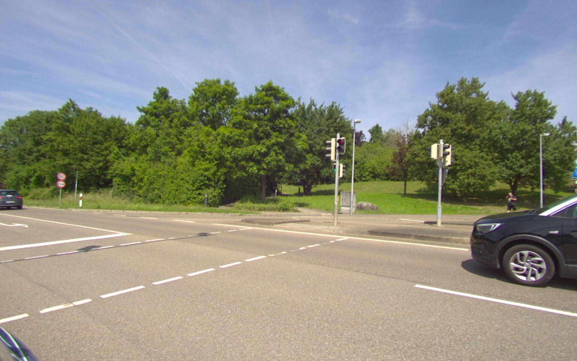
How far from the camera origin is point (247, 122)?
25.3 m

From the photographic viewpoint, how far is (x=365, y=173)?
57260 millimetres

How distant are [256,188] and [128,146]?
16377 millimetres

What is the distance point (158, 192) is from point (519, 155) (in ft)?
107

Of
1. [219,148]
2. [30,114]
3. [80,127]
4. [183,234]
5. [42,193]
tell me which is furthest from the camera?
[30,114]

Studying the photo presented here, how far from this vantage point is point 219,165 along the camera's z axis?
1225 inches

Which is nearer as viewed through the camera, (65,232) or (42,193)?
(65,232)

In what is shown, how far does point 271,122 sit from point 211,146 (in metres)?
7.44

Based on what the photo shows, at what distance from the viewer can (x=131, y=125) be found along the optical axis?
44.5m

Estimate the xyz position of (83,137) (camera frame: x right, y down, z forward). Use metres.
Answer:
(-23.79, -4.88, 38.14)

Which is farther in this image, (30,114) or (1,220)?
(30,114)

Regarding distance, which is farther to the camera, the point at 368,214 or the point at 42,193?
the point at 42,193

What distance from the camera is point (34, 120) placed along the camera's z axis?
54196mm

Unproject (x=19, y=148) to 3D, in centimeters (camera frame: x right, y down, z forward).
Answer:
(-4494, -521, 5469)

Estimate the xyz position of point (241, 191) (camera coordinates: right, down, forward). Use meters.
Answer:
(-5.46, 1.20, 38.07)

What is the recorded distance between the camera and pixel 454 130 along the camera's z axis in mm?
32690

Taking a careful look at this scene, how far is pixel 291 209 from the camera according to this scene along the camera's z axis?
25.1 meters

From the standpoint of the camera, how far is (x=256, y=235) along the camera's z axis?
1050 centimetres

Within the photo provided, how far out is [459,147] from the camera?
32.4 m

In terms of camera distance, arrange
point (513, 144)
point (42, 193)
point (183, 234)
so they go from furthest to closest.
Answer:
point (42, 193), point (513, 144), point (183, 234)

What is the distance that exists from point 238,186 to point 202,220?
20723 mm

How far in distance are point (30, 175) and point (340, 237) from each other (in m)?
52.4

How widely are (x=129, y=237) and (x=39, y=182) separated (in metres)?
47.7
